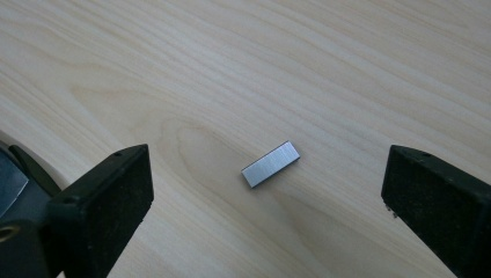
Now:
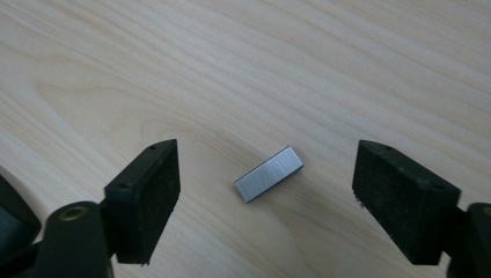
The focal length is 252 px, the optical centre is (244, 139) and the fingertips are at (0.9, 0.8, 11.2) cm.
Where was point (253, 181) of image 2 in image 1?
[257, 170]
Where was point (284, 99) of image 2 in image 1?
[284, 102]
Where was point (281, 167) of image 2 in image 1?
[280, 158]
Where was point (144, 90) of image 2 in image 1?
[164, 94]
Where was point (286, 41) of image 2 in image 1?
[286, 55]
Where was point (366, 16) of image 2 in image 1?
[353, 37]
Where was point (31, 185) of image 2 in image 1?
[64, 172]
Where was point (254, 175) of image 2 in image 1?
[258, 165]
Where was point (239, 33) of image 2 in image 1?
[246, 47]
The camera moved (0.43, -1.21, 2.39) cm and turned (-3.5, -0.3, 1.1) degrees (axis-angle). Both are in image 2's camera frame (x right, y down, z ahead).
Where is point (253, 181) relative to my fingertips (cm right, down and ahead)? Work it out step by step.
In image 1: (257, 170)
Lens distortion: small
Without the rotation = (257, 170) rotated by (3.5, 0.3, -1.1) degrees = (259, 154)
Disparity in y = 154 - 181 = -27 px
Pixels from centre = 154 - 139 = 15 px
Depth = (focal length · move down - pixels from centre · move ahead) / disparity = (252 · (-1.21) - 15 · 2.39) / (-27) = (-304.92 - 35.85) / (-27) = -340.77 / (-27) = 12.6 cm
Right of the camera = (x - centre x) · depth / focal length = (253 - 244) · 12.6 / 252 = 0.4 cm
Down from the camera = (y - centre y) · depth / focal length = (181 - 139) · 12.6 / 252 = 2.1 cm
Offset = (right, down, depth) - fingertips = (0.4, 2.1, 12.6) - (0.9, 0.8, 11.2) = (-0.5, 1.3, 1.4) cm
Would closing now pinch that exact spot? maybe
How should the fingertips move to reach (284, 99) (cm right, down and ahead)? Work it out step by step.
In image 1: (284, 102)
Lens distortion: small, but the shift is too small to rely on once the turn is undone
Depth by eye ≈ 14.0 cm
Right of the camera = (x - centre x) · depth / focal length = (284 - 244) · 14.0 / 252 = 2.2 cm
Down from the camera = (y - centre y) · depth / focal length = (99 - 139) · 14.0 / 252 = -2.2 cm
Offset = (right, down, depth) - fingertips = (2.2, -2.2, 14.0) - (0.9, 0.8, 11.2) = (1.3, -3.0, 2.8) cm
Would closing now pinch that exact spot? no
